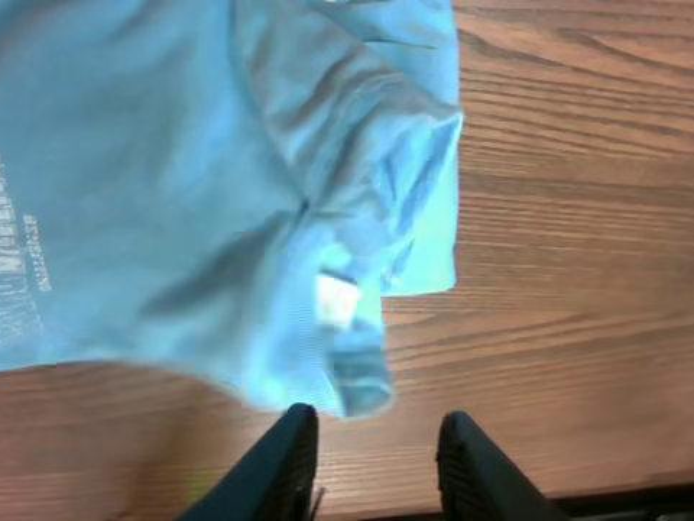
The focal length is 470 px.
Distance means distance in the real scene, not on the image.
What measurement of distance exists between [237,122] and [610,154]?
197 mm

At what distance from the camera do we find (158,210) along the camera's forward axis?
214 millimetres

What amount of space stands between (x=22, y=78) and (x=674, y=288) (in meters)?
0.375

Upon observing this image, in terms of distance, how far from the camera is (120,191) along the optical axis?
8.13 inches

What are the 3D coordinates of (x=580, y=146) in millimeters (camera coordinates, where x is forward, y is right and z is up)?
(244, 126, 61)

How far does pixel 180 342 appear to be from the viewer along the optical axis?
0.791ft

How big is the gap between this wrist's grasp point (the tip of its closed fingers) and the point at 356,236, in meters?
0.128

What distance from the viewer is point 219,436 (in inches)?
12.33

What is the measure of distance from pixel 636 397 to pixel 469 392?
14.8cm

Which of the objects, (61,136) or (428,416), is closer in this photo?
(61,136)

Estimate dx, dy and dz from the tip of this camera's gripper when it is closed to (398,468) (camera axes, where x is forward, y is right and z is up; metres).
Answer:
(0.259, 0.033, -0.124)

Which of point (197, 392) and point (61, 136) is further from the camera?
point (197, 392)

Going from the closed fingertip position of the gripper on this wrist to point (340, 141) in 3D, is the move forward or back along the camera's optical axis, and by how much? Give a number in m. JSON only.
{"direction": "forward", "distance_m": 0.107}

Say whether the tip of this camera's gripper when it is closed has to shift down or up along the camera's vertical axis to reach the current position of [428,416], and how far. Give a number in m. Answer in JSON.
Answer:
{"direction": "down", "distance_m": 0.077}

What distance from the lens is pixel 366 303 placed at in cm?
23.3

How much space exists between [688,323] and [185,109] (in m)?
0.355

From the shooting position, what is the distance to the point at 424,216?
0.219 m

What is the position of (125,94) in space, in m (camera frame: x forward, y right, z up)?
(0.192, -0.087, 0.066)

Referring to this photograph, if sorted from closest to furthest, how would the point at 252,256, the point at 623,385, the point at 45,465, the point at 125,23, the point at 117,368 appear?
the point at 125,23, the point at 252,256, the point at 117,368, the point at 45,465, the point at 623,385

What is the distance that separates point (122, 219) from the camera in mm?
212

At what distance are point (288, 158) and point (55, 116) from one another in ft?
0.296

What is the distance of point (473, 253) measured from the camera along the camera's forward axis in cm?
26.9

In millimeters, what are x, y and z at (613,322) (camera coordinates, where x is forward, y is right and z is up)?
(311, 185, -43)

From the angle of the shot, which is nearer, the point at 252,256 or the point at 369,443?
the point at 252,256

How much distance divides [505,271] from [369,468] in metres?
0.183

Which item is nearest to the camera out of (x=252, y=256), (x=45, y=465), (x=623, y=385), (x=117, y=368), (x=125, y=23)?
(x=125, y=23)

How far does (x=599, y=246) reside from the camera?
27.7cm
